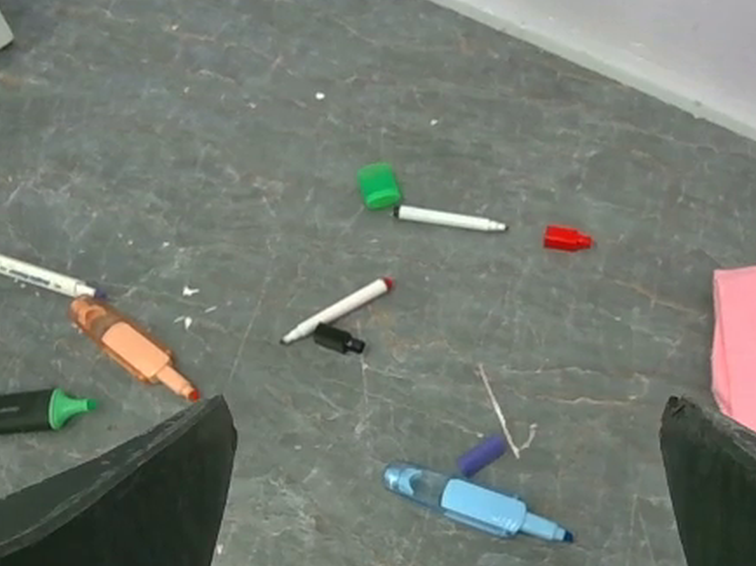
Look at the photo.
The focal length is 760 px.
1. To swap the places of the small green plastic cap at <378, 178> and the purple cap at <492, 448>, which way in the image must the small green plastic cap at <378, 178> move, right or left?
Right.
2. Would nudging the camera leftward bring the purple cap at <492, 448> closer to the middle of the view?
No.
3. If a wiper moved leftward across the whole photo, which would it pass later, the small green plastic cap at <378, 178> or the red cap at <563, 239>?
The small green plastic cap.
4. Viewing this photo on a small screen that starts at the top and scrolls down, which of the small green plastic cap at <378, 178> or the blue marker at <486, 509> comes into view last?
The blue marker.
